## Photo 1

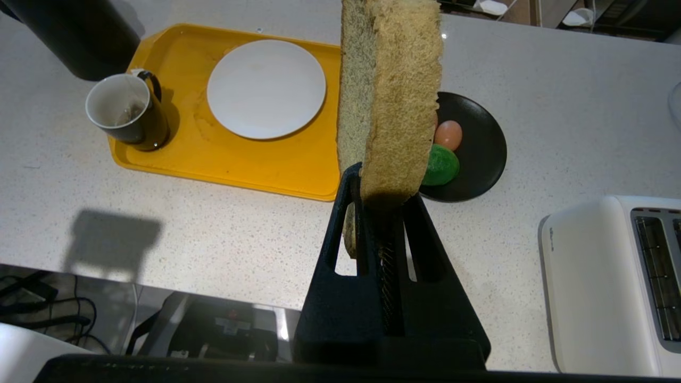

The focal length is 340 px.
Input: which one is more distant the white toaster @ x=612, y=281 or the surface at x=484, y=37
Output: surface at x=484, y=37
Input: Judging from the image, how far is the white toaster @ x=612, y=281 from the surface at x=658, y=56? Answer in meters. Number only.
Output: 0.575
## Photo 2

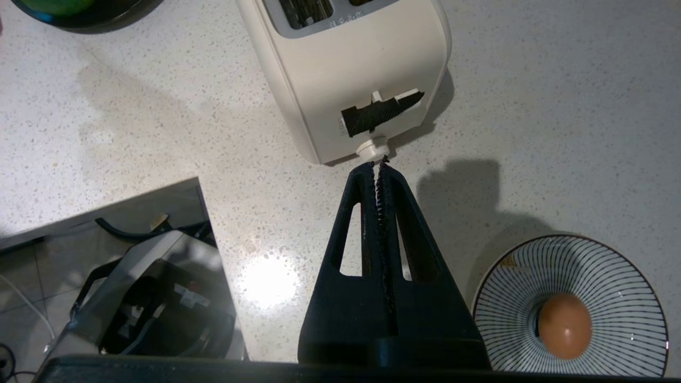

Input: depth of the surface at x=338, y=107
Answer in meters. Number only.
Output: 0.229
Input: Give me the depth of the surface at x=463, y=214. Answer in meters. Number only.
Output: 0.373
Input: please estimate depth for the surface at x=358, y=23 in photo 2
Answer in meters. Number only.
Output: 0.219
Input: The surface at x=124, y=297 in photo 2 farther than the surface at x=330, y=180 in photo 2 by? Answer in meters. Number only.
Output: 0.619
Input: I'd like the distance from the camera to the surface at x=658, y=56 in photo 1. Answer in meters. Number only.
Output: 0.675
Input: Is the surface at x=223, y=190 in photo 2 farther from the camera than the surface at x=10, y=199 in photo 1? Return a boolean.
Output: False
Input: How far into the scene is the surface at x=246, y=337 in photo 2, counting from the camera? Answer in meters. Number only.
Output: 0.358
